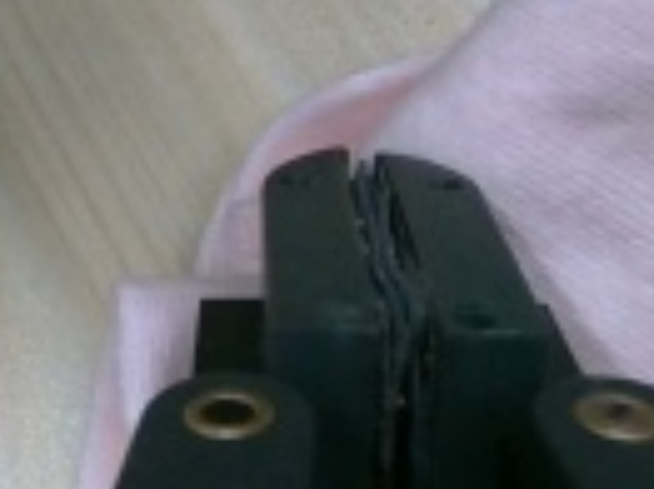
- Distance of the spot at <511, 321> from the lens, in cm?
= 7.3
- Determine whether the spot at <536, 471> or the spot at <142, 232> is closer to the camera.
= spot at <536, 471>
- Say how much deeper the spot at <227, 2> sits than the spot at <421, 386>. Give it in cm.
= 7.8
